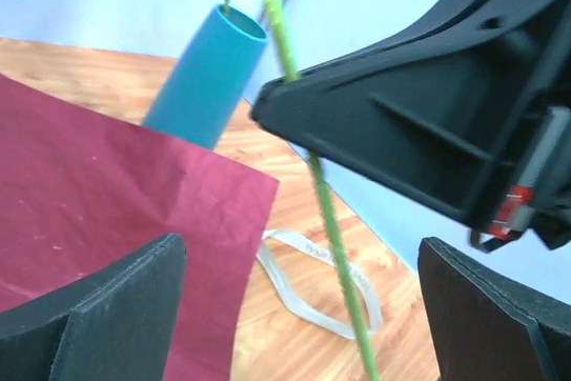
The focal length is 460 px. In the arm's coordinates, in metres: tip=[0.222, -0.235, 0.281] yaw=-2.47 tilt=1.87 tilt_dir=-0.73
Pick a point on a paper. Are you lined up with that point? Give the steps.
Paper: at (13, 188)
Spot straight below the gripper: below the image
Gap right in the image ≈ -0.177 m
Gap up in the image ≈ 0.252 m
Image right, in the arm's axes = (cos(yaw), sin(yaw)) = (cos(-2.47), sin(-2.47)) = (-0.783, -0.622)
Image up, in the arm's axes = (-sin(yaw), cos(yaw)) = (0.622, -0.783)
Move = gap right × image right + gap up × image up = -0.177 × (-0.783, -0.622) + 0.252 × (0.622, -0.783) = (0.295, -0.087) m
Target = tip + move = (0.222, -0.235) + (0.295, -0.087) = (0.517, -0.322) m
Distance to move = √(0.295² + (-0.087)²) = 0.308 m
Lined up (within 0.02 m)? 0.308 ≥ 0.02, so no
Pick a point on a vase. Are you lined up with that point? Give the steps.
Vase: at (199, 97)
Spot straight below the gripper: below the image
Gap right in the image ≈ -0.062 m
Gap up in the image ≈ 0.380 m
Image right, in the arm's axes = (cos(yaw), sin(yaw)) = (cos(-2.47), sin(-2.47)) = (-0.783, -0.622)
Image up, in the arm's axes = (-sin(yaw), cos(yaw)) = (0.622, -0.783)
Move = gap right × image right + gap up × image up = -0.062 × (-0.783, -0.622) + 0.380 × (0.622, -0.783) = (0.285, -0.259) m
Target = tip + move = (0.222, -0.235) + (0.285, -0.259) = (0.507, -0.494) m
Distance to move = √(0.285² + (-0.259)²) = 0.385 m
Lined up (within 0.02 m)? 0.385 ≥ 0.02, so no
